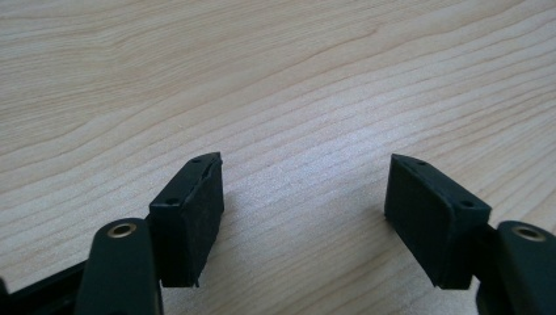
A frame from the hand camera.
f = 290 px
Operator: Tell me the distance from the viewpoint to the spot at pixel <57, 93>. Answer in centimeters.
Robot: 13.3 centimeters, roughly.
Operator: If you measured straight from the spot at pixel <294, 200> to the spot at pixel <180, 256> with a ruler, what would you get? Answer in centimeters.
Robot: About 5.1 centimeters.
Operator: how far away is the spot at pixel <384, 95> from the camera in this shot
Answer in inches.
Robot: I'd estimate 5.4 inches.
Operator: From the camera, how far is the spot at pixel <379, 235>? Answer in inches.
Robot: The camera is 4.1 inches from the spot at pixel <379, 235>.
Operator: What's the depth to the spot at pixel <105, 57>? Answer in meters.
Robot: The camera is 0.147 meters from the spot at pixel <105, 57>.
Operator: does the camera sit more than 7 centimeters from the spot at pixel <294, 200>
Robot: Yep
